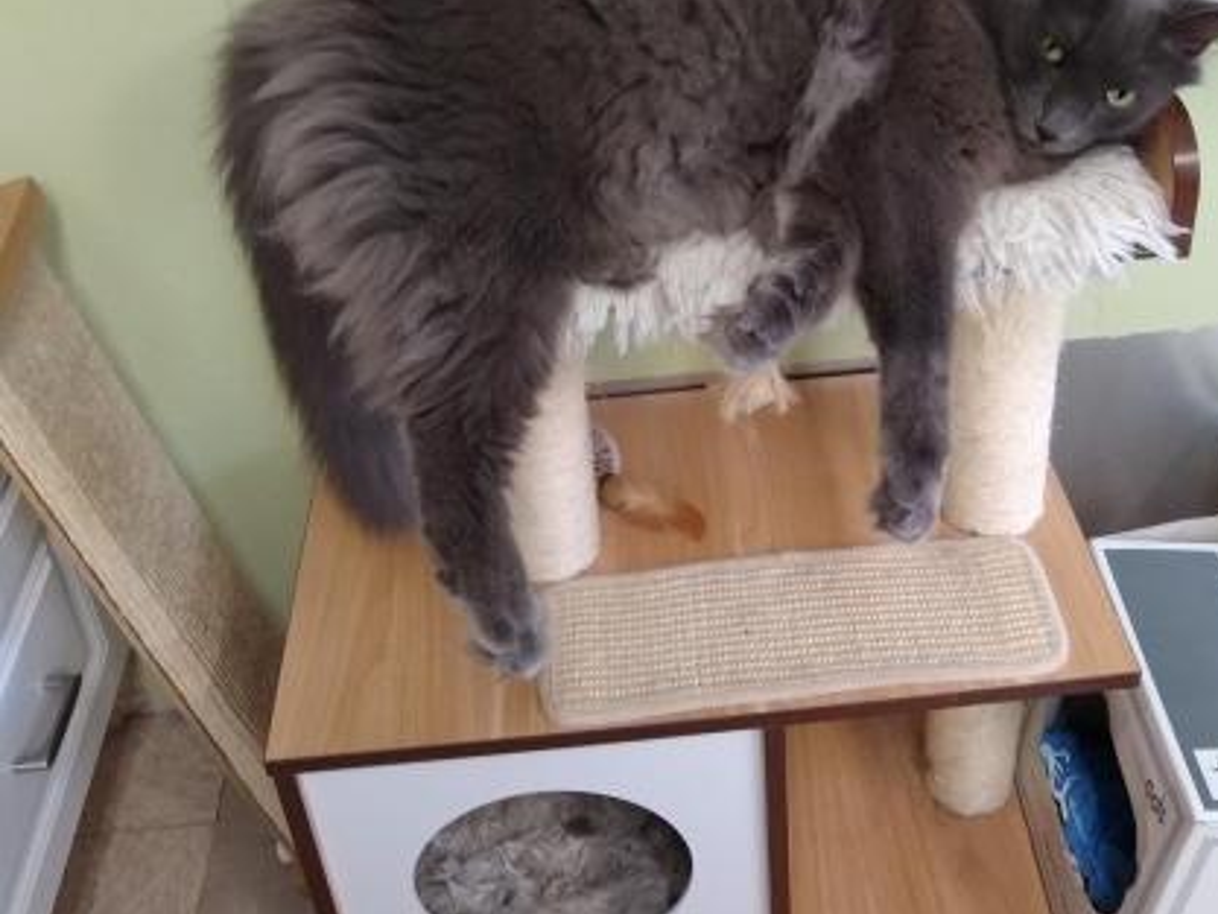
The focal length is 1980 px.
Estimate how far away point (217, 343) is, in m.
1.485
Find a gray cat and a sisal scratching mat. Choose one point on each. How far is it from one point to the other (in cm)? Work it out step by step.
Gray cat: pixel (658, 135), depth ≈ 116.6 cm
Sisal scratching mat: pixel (798, 626), depth ≈ 128.5 cm
Gap in the image plane ≈ 31.7 cm
Depth gap = 128.5 − 116.6 = 11.9 cm
Total distance = √(gap in the image plane² + depth gap²) = √(31.7² + 11.9²) = 33.9 cm
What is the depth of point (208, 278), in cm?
145.2
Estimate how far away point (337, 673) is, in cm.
129.7
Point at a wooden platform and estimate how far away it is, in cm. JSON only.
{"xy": [743, 497], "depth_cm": 139.6}
